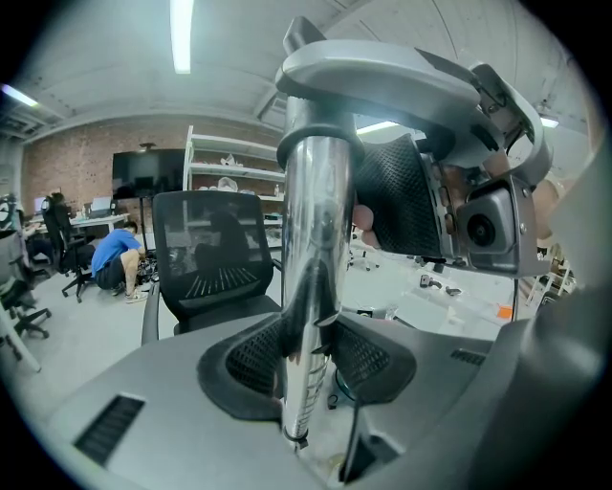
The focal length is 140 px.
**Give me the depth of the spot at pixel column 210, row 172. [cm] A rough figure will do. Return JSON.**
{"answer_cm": 234}

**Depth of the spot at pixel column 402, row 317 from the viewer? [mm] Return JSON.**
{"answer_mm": 1197}

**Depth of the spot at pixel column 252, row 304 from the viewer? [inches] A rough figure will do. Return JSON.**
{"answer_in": 27}

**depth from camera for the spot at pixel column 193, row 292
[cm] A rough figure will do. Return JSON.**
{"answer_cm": 50}

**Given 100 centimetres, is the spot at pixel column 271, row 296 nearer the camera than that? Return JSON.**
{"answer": false}

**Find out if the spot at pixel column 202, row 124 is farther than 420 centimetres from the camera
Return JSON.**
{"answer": false}

